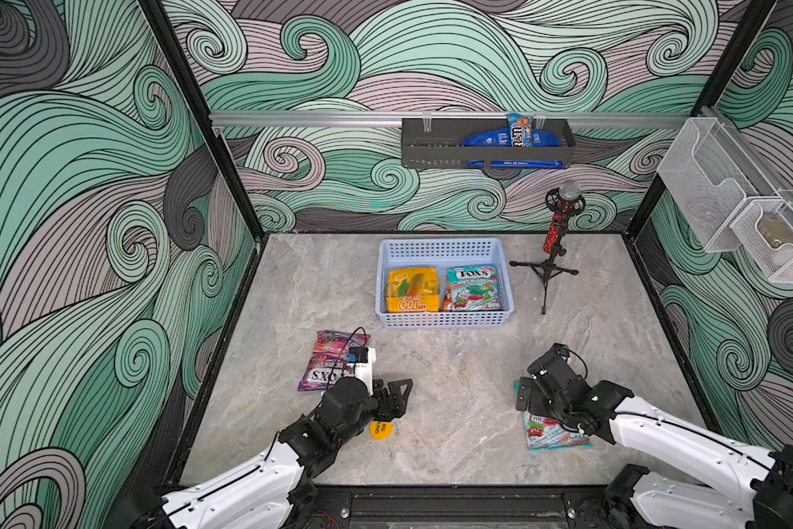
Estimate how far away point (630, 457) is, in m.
0.818
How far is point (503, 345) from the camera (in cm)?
99.0
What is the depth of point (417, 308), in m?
0.988
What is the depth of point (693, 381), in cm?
97.9
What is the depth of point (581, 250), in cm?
120.0
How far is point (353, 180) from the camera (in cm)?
114.4
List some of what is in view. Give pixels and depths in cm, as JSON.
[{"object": "small clear bin with contents", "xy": [781, 247], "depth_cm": 65.2}, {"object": "small snack packet on shelf", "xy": [521, 125], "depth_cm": 92.9}, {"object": "blue package on shelf", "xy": [485, 138], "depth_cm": 95.0}, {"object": "red microphone on tripod", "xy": [567, 198], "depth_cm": 96.1}]
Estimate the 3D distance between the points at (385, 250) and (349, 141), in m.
0.306
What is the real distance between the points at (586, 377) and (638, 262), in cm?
68.3
